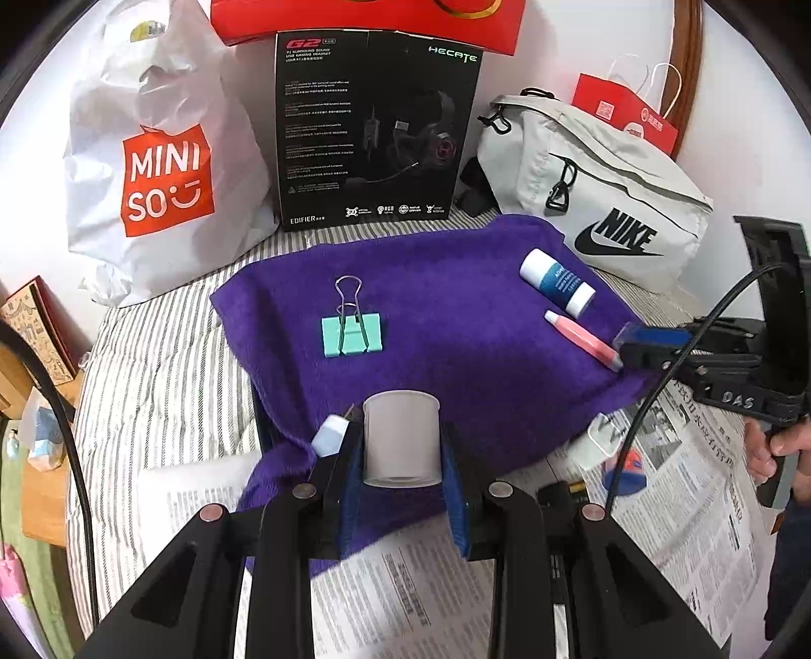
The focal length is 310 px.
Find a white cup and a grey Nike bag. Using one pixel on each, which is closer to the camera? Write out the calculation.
White cup: at (401, 422), depth ≈ 10.6 cm
Grey Nike bag: at (623, 204), depth ≈ 28.0 cm
Compare the depths: 10.6 < 28.0
Answer: white cup
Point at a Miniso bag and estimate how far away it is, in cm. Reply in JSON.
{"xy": [167, 172], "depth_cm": 15.5}
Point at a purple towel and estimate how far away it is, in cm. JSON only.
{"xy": [469, 337], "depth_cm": 24.3}
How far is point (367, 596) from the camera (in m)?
0.127
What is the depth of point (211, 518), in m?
0.061
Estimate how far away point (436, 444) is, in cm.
10.9
